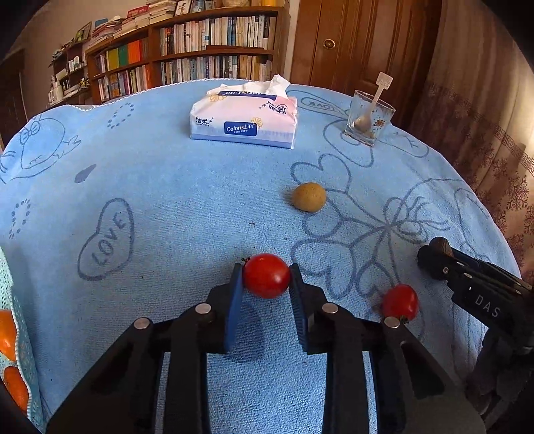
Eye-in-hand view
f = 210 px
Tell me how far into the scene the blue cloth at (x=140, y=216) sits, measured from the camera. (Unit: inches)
Roughly 6.0 inches from the viewpoint.
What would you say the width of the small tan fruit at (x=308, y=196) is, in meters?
Just about 0.028 meters.
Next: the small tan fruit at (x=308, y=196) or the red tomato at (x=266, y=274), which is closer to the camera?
Pretty sure it's the red tomato.
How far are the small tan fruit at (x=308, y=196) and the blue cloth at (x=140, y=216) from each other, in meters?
Roughly 0.142 meters.
